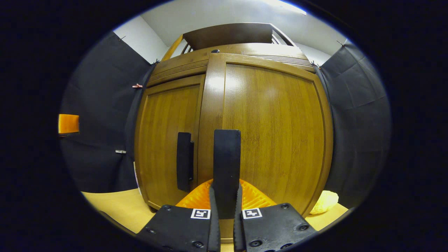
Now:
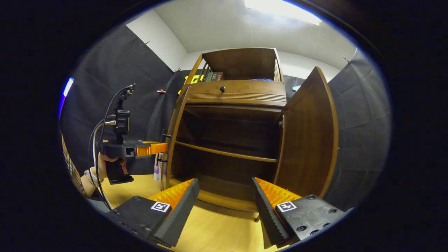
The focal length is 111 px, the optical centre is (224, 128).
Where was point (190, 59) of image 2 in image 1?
hidden
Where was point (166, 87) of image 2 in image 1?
[143, 81]
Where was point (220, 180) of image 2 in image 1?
hidden
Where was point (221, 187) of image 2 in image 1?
hidden
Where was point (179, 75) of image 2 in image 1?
[156, 67]
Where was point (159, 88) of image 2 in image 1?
[135, 83]
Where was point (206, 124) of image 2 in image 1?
hidden
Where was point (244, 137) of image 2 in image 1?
hidden
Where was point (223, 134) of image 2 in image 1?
hidden
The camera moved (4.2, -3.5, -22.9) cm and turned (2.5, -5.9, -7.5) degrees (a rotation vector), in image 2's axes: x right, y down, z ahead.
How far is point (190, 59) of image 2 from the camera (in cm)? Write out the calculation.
In image 1: hidden, so can't triangulate
Estimated depth ≈ 180.0 cm
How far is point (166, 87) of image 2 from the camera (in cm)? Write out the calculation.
In image 1: (143, 81)
Lens distortion: too large to triangulate
Estimated depth ≈ 117.0 cm
